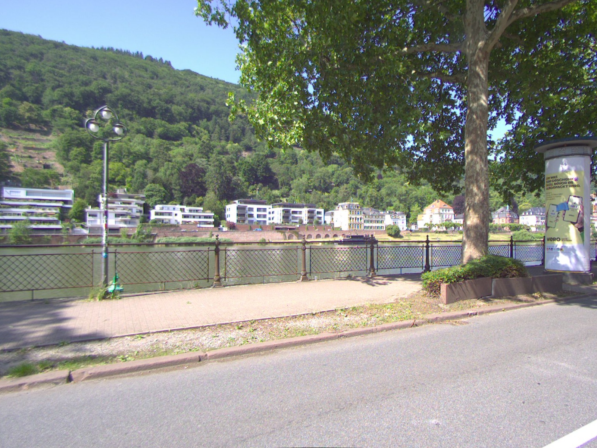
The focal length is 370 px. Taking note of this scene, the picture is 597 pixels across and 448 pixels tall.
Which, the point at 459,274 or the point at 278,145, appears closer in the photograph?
the point at 459,274

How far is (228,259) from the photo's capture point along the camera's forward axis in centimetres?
968

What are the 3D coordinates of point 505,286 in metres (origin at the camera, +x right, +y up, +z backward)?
(4.93, -1.44, -8.43)

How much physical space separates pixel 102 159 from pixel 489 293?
8.92 m

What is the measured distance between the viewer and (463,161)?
9360 millimetres

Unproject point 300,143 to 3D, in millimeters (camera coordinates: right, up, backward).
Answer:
(72, 2451, -11628)

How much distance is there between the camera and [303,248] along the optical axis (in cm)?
1069

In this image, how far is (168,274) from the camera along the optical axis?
29.6 feet

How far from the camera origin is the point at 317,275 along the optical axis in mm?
11146

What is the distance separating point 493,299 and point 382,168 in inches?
445

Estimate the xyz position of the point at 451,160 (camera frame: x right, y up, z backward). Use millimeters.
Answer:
(6606, 2632, -15526)

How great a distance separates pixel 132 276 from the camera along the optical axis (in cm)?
866

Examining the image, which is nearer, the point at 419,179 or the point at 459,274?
the point at 459,274

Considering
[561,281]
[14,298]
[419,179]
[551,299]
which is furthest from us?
[419,179]

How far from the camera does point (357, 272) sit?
1175cm

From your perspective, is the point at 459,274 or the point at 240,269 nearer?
the point at 459,274

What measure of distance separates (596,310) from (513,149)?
15.0 meters

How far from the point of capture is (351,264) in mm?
11357

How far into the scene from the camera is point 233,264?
969 centimetres

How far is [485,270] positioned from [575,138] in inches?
236

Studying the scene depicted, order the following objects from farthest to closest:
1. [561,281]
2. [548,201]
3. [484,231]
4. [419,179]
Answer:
1. [419,179]
2. [548,201]
3. [561,281]
4. [484,231]

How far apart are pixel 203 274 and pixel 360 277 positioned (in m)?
4.40

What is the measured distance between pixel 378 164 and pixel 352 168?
6820 mm
